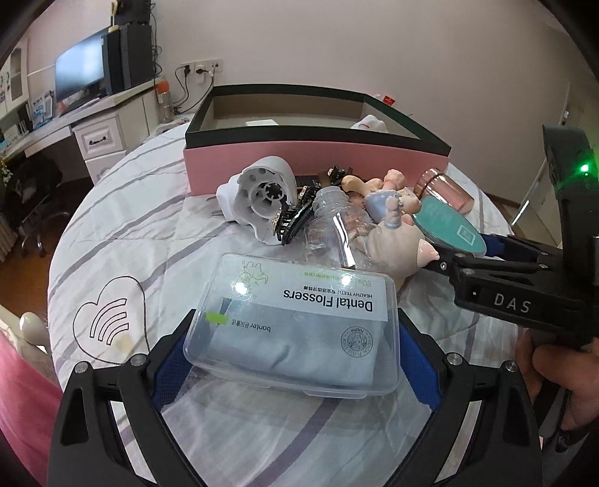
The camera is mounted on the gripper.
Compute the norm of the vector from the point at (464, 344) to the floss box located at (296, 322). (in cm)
12.1 centimetres
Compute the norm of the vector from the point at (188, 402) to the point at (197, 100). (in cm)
147.1 centimetres
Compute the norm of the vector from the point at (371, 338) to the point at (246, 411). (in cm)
6.6 centimetres
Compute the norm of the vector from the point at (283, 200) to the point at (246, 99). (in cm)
28.2 centimetres
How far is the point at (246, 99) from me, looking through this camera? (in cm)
32.1 centimetres
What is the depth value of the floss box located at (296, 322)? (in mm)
88 millimetres
